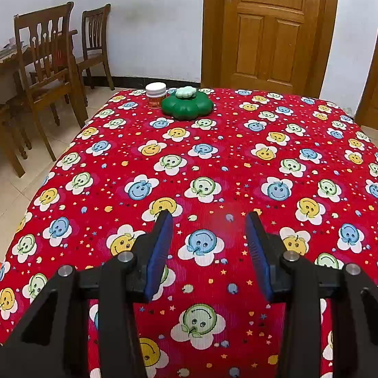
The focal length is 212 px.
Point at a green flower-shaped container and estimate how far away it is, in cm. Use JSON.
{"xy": [187, 105], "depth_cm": 35.9}
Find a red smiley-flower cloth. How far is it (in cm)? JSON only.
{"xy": [231, 155], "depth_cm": 28.8}
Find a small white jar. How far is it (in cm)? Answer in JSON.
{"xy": [155, 94], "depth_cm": 37.8}
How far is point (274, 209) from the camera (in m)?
0.216
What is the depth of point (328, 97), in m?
1.433
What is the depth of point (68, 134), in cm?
134.2
